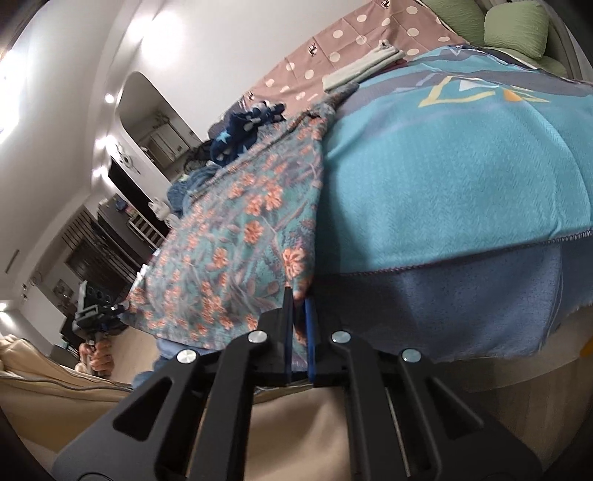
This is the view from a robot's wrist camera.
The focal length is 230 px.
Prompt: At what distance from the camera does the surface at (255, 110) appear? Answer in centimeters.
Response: Estimated at 64.7 centimeters.

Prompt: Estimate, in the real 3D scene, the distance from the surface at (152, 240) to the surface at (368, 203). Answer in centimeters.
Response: Estimated: 454.9 centimeters.

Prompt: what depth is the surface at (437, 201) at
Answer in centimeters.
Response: The surface at (437, 201) sits about 10.2 centimeters away.

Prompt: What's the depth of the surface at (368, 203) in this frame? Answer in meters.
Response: Roughly 0.133 meters.

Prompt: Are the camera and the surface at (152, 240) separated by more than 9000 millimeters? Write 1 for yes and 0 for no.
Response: 0

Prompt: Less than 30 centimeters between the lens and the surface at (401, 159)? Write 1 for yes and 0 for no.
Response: 1

